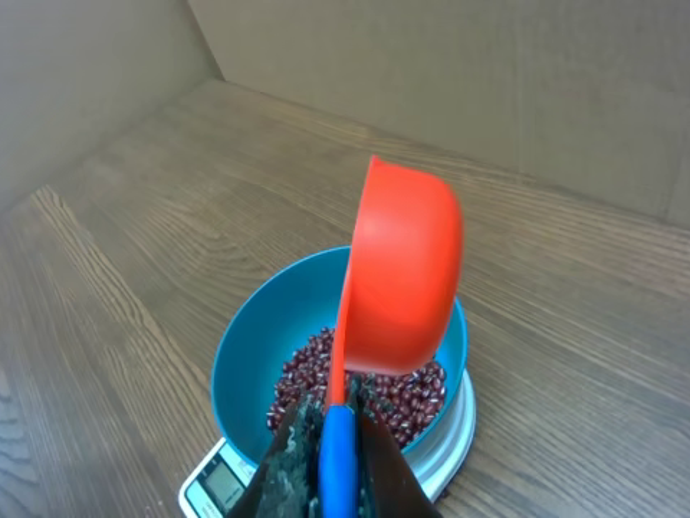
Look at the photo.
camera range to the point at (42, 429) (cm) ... 46.2
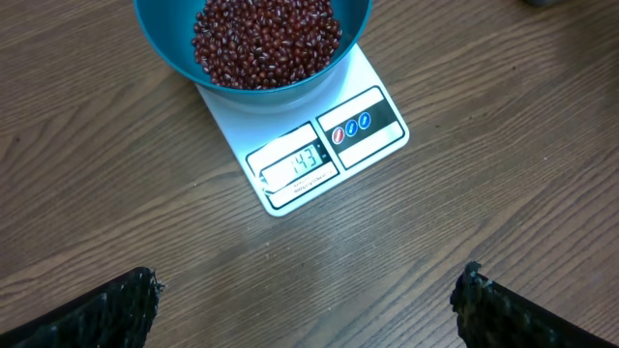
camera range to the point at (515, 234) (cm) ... 30.0
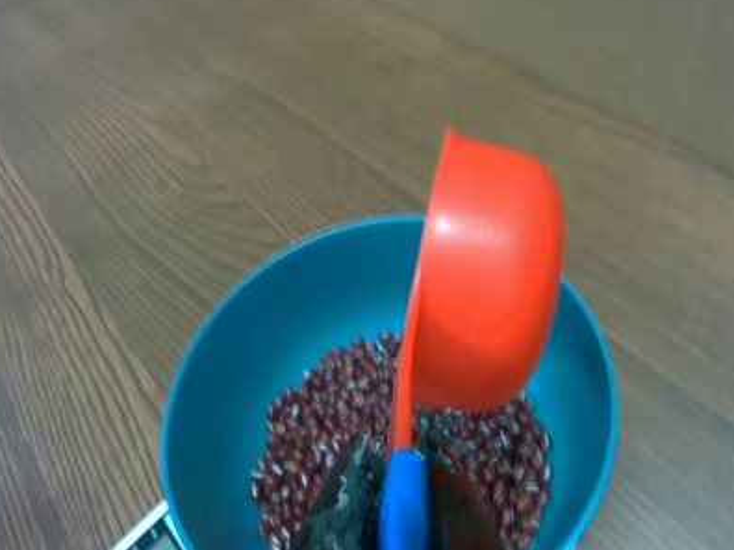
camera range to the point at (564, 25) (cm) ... 43.8
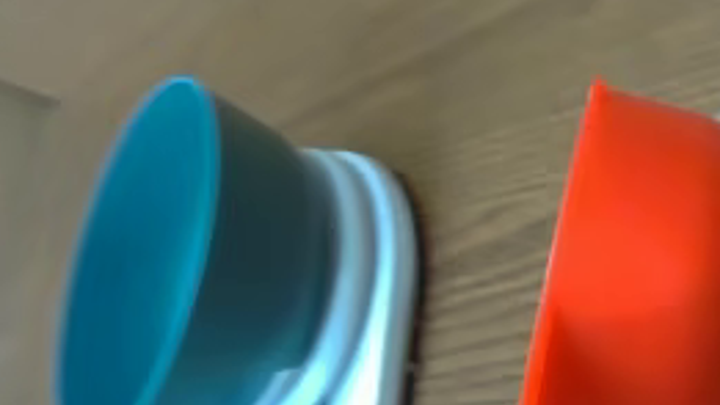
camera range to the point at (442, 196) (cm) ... 40.8
